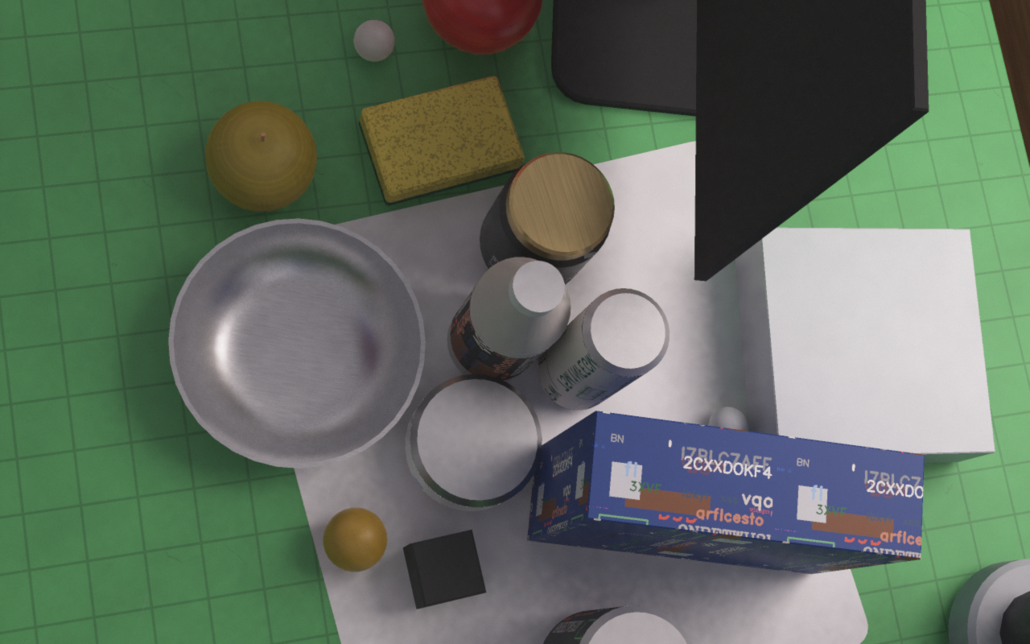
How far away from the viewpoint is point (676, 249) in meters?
1.03

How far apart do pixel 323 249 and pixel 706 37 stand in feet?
0.93

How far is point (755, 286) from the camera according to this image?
1003mm

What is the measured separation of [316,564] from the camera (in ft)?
3.10

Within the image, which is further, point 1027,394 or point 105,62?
point 1027,394

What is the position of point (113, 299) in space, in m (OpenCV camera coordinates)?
(-0.256, -0.014, 0.954)

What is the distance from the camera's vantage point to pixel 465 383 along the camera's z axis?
3.118 ft

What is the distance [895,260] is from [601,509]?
31.7cm

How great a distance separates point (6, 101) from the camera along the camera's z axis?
968 millimetres

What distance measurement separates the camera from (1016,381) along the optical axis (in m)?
1.06

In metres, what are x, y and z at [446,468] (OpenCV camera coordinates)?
(-0.043, 0.091, 0.936)

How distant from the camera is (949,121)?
109.9 centimetres

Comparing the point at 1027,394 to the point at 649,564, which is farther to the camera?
the point at 1027,394

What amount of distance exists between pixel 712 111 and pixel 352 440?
30.6 centimetres

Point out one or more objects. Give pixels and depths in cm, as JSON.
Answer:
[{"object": "box", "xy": [726, 496], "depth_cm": 83.3}]

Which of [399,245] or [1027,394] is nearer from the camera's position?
[399,245]

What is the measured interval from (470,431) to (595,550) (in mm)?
119

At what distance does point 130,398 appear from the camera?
943mm
